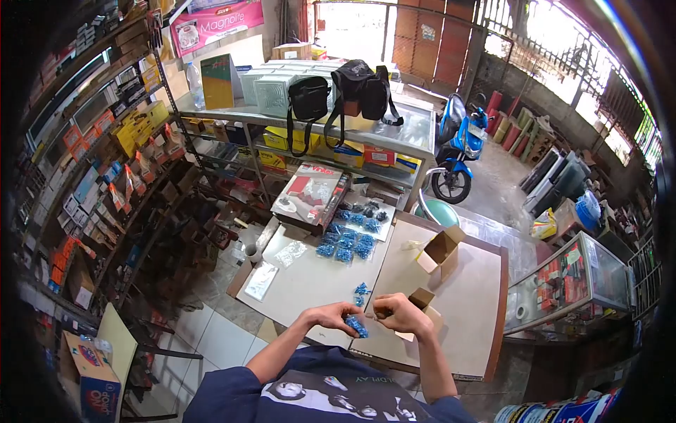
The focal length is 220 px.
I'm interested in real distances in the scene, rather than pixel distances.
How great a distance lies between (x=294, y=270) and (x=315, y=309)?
399mm

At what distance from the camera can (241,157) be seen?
166.2 cm

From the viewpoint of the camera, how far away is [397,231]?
3.124 feet

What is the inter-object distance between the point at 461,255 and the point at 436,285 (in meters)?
0.216

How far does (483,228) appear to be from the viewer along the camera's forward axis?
1.886m

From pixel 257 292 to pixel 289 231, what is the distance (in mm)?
299

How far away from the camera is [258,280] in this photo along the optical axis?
0.792 m

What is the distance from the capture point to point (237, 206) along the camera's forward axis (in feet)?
5.727

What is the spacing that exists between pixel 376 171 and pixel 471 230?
51.68 inches

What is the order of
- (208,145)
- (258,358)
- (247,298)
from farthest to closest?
(208,145), (247,298), (258,358)

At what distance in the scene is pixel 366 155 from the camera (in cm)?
100.7

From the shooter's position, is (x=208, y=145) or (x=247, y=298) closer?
(x=247, y=298)

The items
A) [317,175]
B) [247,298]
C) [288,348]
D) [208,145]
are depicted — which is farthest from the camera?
[208,145]

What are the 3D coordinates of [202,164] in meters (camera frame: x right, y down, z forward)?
(-1.219, -0.412, 1.612)

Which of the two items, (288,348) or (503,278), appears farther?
(503,278)

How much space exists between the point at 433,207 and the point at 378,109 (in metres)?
1.037

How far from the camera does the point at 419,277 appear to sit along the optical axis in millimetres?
830

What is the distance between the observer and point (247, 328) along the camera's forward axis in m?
1.330

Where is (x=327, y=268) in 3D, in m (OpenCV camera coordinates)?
(-0.049, 0.228, 0.836)

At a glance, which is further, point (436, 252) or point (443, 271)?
point (436, 252)

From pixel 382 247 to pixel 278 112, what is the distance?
78.1 cm

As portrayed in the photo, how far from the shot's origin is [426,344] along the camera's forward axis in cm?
33.8

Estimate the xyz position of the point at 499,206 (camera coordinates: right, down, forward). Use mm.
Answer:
(2130, -52, 2329)
